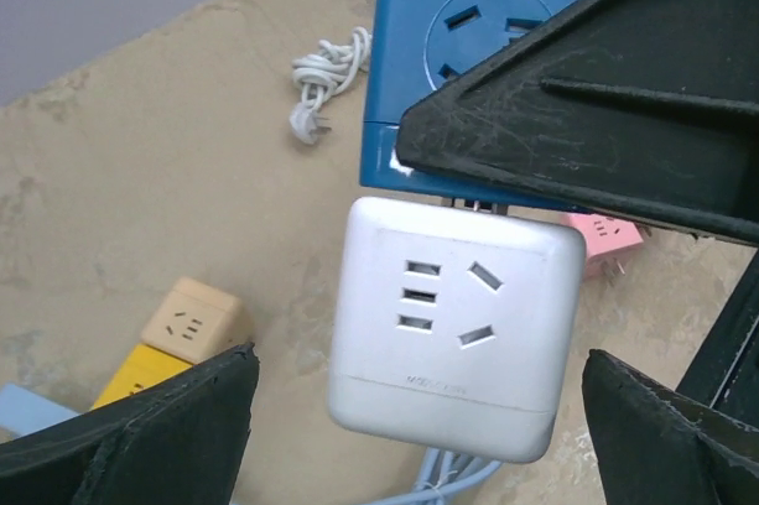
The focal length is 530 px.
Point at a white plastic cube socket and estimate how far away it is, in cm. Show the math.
Pixel: (461, 277)
Edge pixels: (432, 446), (470, 212)
Apparent span = √((470 - 432)² + (446 - 212)²) = 237 px
True span ≈ 5.6 cm
Distance = focal length · true span / apparent span = 530 · 5.6 / 237 = 12.5 cm
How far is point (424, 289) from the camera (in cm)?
12.2
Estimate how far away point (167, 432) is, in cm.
9.8
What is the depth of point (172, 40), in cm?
61.9
